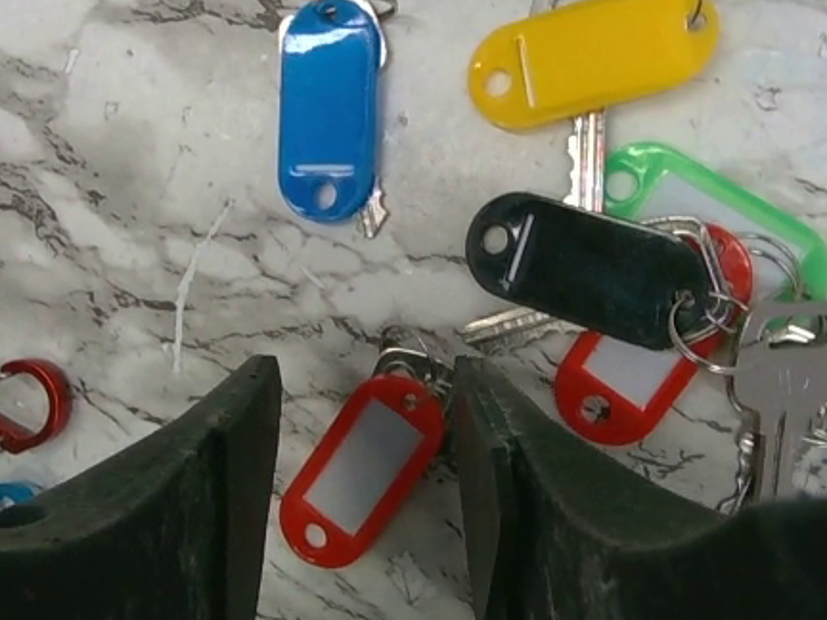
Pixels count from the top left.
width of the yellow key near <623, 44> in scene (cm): 2
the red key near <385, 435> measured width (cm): 2
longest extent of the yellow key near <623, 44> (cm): 5
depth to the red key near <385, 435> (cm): 16
